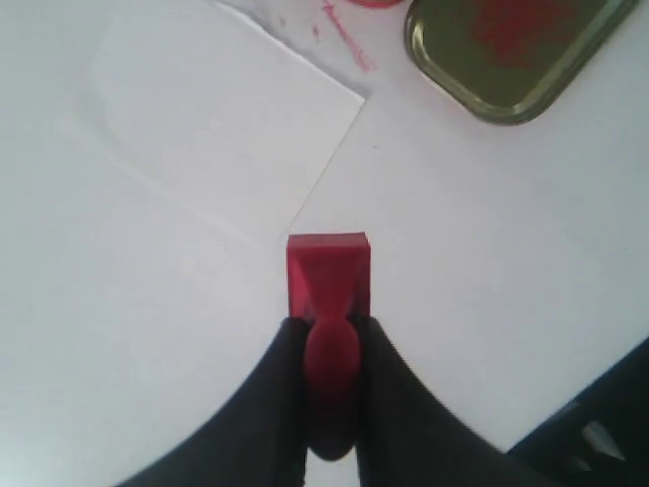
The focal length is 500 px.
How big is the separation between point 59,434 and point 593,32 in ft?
1.24

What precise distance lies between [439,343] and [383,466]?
0.22 metres

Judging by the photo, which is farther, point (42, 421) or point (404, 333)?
point (42, 421)

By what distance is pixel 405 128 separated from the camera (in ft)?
0.87

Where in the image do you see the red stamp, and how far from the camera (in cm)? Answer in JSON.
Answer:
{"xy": [327, 277], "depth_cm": 11.1}

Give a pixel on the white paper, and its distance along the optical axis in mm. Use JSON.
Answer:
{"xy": [204, 133], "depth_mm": 279}

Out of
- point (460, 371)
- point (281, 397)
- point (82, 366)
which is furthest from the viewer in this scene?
point (82, 366)

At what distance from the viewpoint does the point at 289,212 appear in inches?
10.94

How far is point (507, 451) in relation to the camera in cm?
27.6

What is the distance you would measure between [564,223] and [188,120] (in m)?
0.21

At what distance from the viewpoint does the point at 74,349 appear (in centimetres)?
30.4

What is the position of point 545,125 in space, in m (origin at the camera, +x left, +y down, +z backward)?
(-0.113, -0.049, -0.257)

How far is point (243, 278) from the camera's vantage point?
0.937 feet

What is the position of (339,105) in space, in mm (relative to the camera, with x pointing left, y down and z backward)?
(-8, -62, -268)

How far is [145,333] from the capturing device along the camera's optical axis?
29.7cm

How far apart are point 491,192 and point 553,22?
0.290ft

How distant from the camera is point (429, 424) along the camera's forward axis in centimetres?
7.4

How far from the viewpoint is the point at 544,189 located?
10.27 inches

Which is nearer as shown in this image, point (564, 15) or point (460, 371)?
point (564, 15)
